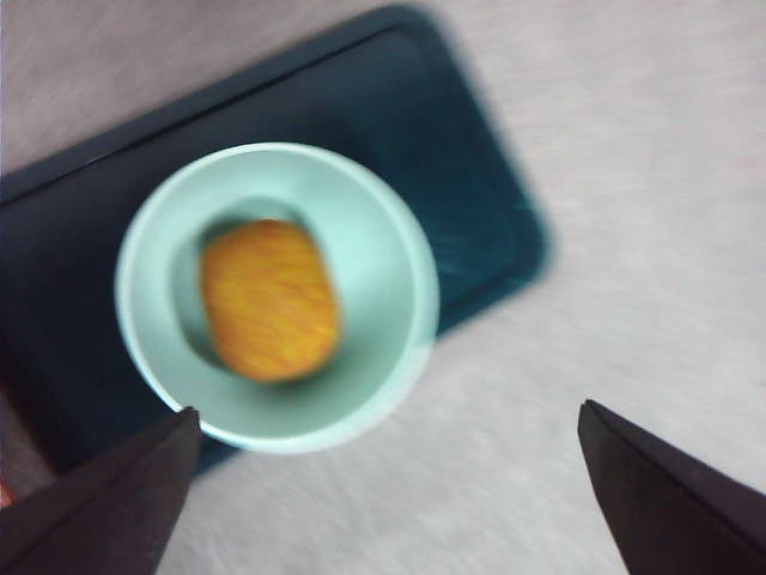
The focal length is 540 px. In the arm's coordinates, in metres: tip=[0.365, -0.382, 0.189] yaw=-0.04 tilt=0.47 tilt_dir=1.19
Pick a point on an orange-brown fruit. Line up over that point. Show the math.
Orange-brown fruit: at (269, 300)
Spot straight below the gripper: (349, 377)
Error right in the image ≈ -0.034 m
Error up in the image ≈ 0.034 m
Image right, in the arm's axes = (cos(yaw), sin(yaw)) = (cos(-0.04), sin(-0.04)) = (0.999, -0.040)
Image up, in the arm's axes = (-sin(yaw), cos(yaw)) = (0.040, 0.999)
Move = error right × image right + error up × image up = -0.034 × (0.999, -0.040) + 0.034 × (0.040, 0.999) = (-0.033, 0.035) m
New position = tip + move = (0.365, -0.382) + (-0.033, 0.035) = (0.332, -0.347) m
Distance to move = √((-0.033)² + 0.035²) = 0.048 m
Lined up before moving (within 0.02 m)? 0.048 ≥ 0.02, so no
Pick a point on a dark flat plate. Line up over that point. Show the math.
Dark flat plate: at (455, 144)
Spot straight below the gripper: (349, 377)
Error right in the image ≈ 0.058 m
Error up in the image ≈ 0.119 m
Image right, in the arm's axes = (cos(yaw), sin(yaw)) = (cos(-0.04), sin(-0.04)) = (0.999, -0.040)
Image up, in the arm's axes = (-sin(yaw), cos(yaw)) = (0.040, 0.999)
Move = error right × image right + error up × image up = 0.058 × (0.999, -0.040) + 0.119 × (0.040, 0.999) = (0.063, 0.117) m
New position = tip + move = (0.365, -0.382) + (0.063, 0.117) = (0.428, -0.265) m
Distance to move = √(0.063² + 0.117²) = 0.133 m
Lined up before moving (within 0.02 m)? 0.133 ≥ 0.02, so no
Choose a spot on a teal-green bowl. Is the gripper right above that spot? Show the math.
Teal-green bowl: at (395, 240)
Spot straight below the gripper: (349, 377)
Error right in the image ≈ 0.019 m
Error up in the image ≈ 0.060 m
Image right, in the arm's axes = (cos(yaw), sin(yaw)) = (cos(-0.04), sin(-0.04)) = (0.999, -0.040)
Image up, in the arm's axes = (-sin(yaw), cos(yaw)) = (0.040, 0.999)
Move = error right × image right + error up × image up = 0.019 × (0.999, -0.040) + 0.060 × (0.040, 0.999) = (0.021, 0.059) m
New position = tip + move = (0.365, -0.382) + (0.021, 0.059) = (0.386, -0.323) m
Distance to move = √(0.021² + 0.059²) = 0.063 m
Lined up (within 0.02 m)? 0.063 ≥ 0.02, so no
